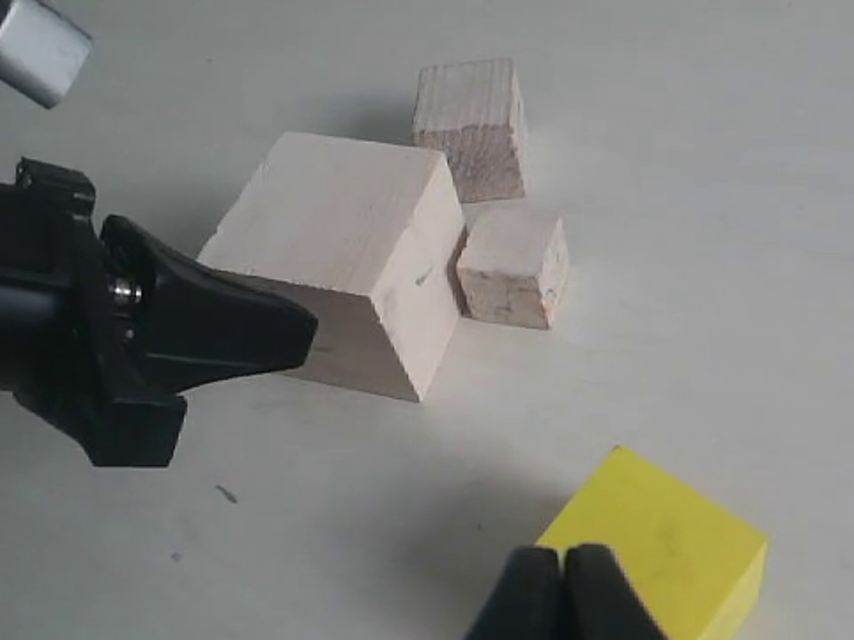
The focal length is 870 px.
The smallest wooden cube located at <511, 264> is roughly 5.1 centimetres across.
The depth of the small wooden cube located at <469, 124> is 41.9 centimetres.
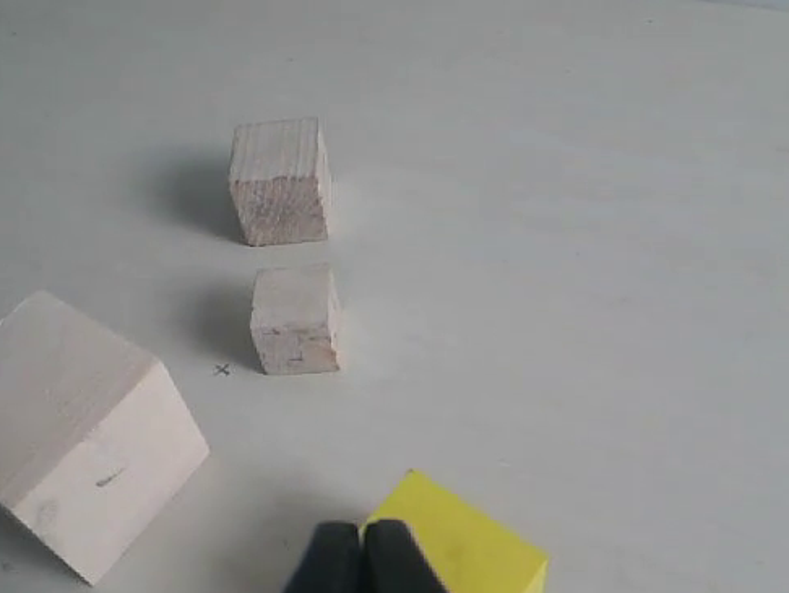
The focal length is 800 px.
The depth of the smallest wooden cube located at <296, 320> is 38.6 centimetres.
